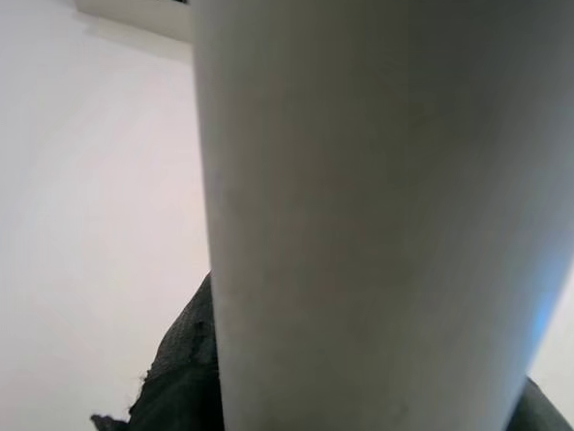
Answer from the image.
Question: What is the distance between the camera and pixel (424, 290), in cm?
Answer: 5.7 cm

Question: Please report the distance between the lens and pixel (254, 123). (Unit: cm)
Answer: 5.6 cm

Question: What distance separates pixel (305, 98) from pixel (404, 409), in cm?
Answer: 5.1 cm

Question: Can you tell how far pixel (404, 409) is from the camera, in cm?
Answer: 6.3 cm

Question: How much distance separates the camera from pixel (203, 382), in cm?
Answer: 6.5 cm

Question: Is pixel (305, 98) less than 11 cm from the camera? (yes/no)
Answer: yes

